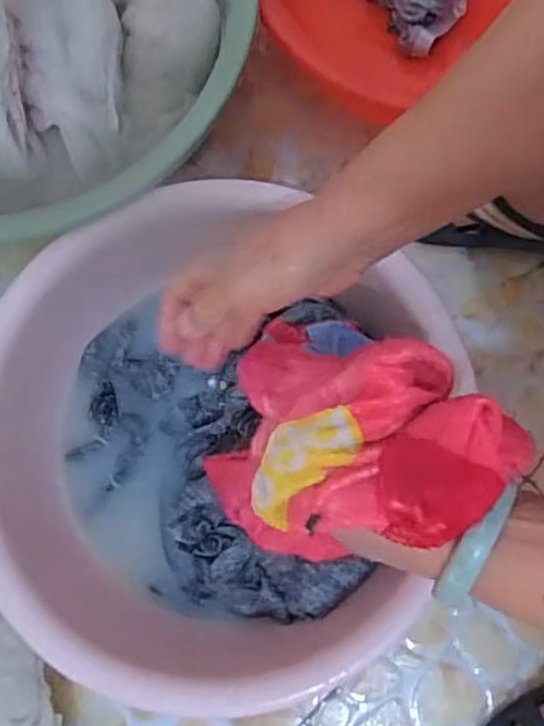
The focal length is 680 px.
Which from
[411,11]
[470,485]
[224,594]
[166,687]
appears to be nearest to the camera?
[470,485]

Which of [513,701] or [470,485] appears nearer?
[470,485]

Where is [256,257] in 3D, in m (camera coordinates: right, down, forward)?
(-0.008, -0.059, 0.371)

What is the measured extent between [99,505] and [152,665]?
165 mm

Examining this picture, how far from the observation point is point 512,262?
690 mm

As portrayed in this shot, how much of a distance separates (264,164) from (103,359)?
0.269m

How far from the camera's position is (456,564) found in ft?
1.130

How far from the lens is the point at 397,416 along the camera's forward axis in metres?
0.367

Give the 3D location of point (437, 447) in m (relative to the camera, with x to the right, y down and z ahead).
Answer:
(0.085, 0.042, 0.353)

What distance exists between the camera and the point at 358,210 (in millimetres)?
362

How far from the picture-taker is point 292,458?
0.373 metres

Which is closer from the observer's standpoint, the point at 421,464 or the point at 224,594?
the point at 421,464

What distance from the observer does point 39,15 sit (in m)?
0.606

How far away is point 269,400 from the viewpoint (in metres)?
0.450

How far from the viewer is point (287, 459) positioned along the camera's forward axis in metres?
0.374

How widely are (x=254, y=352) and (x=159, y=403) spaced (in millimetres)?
192

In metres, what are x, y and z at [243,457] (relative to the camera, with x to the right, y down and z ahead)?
(-0.023, 0.078, 0.585)

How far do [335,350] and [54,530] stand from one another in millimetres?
304

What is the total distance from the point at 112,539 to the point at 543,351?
1.477ft

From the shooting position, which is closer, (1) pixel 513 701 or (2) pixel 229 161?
(1) pixel 513 701

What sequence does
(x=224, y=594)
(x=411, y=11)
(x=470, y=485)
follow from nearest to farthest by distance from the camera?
(x=470, y=485), (x=224, y=594), (x=411, y=11)

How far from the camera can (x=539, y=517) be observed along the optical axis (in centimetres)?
34.3

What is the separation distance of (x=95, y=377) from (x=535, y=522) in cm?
43.4
